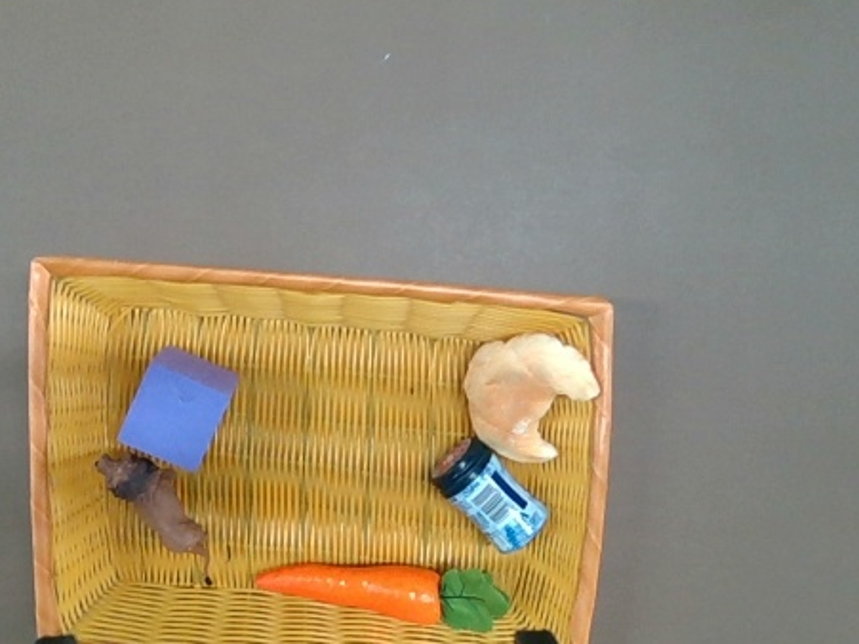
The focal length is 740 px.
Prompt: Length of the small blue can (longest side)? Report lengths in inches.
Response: 3.3 inches

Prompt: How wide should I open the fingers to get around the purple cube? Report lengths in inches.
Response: 2.3 inches

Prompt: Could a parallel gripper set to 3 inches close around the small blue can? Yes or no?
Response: yes

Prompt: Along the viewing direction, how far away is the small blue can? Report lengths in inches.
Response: 20.7 inches

